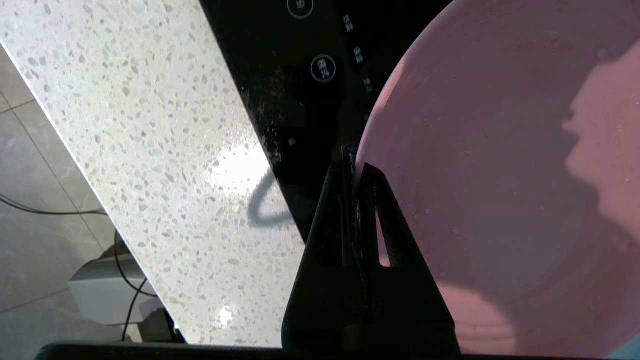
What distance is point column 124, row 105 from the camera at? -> 6.6 inches
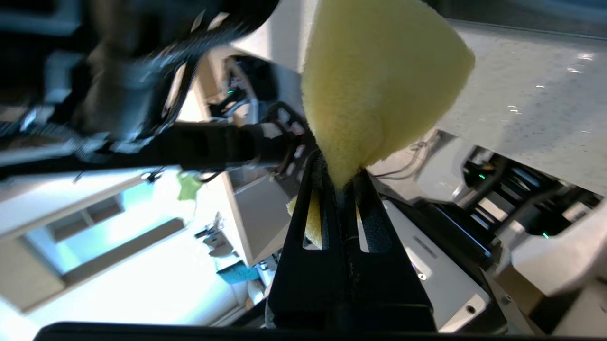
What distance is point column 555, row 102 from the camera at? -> 8.8 inches
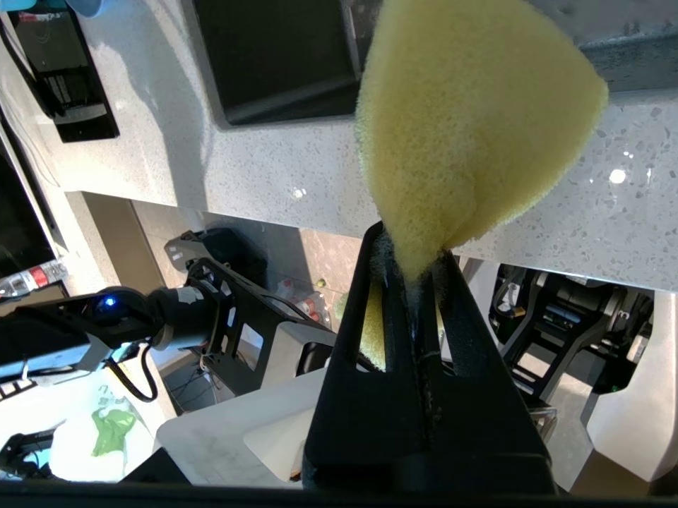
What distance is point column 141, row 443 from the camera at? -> 63.9 inches
